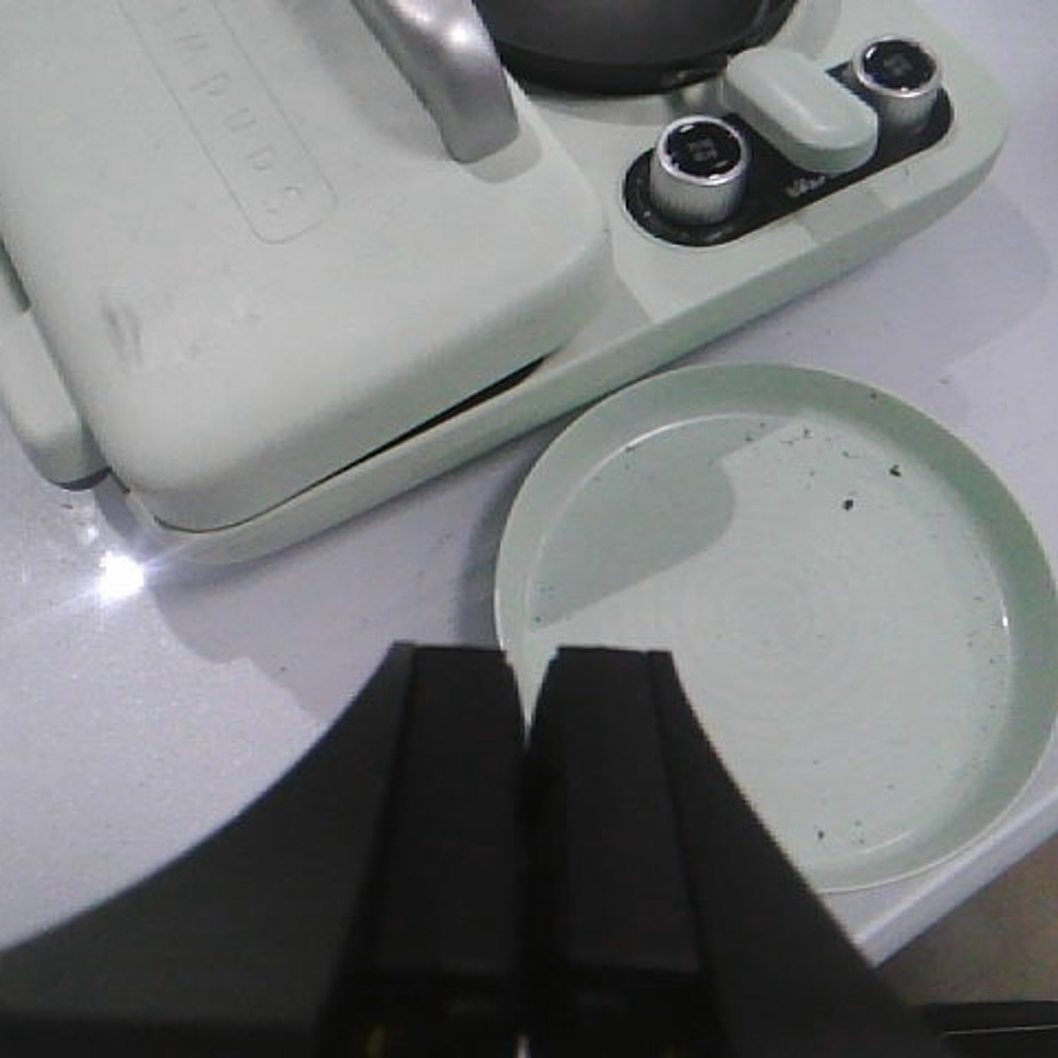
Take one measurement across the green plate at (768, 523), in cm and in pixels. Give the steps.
Physical size ~ 18.4 cm
Edge pixels: (552, 447), (1039, 758)
Size in pixels = sqrt((1039 - 552)**2 + (758 - 447)**2) = 578 px
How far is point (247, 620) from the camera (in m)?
0.38
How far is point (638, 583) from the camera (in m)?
0.38
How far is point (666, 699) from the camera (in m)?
0.10
